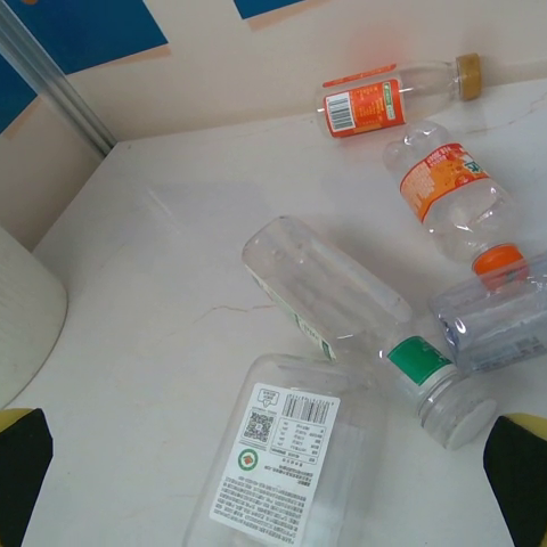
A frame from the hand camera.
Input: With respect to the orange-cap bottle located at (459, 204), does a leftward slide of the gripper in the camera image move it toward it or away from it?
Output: away from it
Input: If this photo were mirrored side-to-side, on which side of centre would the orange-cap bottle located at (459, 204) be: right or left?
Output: left
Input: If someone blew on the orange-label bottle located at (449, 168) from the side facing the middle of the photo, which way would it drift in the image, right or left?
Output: right
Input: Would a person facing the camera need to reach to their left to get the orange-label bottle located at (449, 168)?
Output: yes
